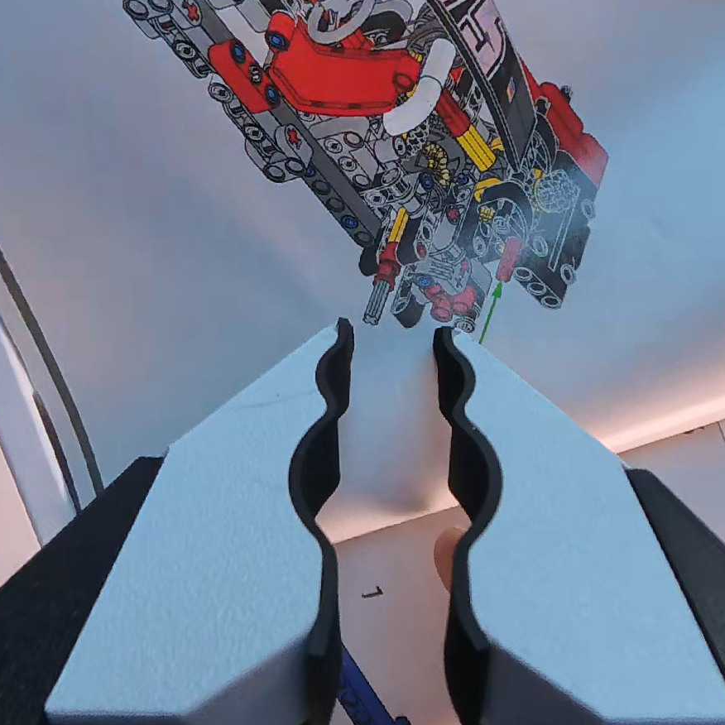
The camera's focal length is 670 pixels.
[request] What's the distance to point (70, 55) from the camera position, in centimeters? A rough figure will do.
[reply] Somewhere near 14 cm.
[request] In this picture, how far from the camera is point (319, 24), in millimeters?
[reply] About 143 mm from the camera.
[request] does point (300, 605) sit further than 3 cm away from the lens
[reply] yes
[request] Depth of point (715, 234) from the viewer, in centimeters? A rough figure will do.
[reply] It's 14 cm away.
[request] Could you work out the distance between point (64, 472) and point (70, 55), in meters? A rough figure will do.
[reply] They're about 0.09 m apart.
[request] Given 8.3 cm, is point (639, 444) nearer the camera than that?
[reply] no
